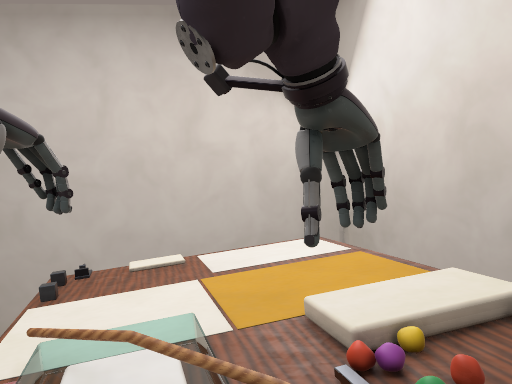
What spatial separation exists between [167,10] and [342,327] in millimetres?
2913

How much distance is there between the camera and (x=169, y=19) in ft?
10.284

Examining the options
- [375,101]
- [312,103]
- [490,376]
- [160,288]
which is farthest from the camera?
[375,101]

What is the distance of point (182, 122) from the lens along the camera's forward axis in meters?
3.173

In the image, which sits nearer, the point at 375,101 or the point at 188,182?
the point at 375,101

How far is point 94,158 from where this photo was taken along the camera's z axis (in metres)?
3.002

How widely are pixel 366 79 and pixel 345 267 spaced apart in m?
1.879

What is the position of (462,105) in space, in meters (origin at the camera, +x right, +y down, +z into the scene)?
(1.054, -0.442, 2.168)

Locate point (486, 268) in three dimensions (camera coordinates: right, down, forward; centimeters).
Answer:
(116.2, 38.6, 214.2)

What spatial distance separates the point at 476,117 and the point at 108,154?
2.336 m

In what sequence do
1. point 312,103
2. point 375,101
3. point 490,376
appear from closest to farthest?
1. point 312,103
2. point 490,376
3. point 375,101

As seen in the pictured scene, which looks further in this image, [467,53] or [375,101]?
[375,101]

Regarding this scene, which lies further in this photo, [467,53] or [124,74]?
[124,74]

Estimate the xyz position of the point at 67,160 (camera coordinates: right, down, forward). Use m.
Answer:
(-1.310, -0.219, 2.952)

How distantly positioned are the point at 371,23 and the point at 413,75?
0.579m

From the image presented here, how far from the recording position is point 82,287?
1.628 meters

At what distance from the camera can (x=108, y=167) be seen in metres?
3.029

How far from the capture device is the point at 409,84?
2.543 meters

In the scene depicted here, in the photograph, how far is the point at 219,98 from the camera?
3.250 m

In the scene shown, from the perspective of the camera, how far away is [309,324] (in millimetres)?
998

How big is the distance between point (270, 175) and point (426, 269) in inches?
82.47

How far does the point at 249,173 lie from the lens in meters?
3.327

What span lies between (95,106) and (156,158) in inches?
21.72
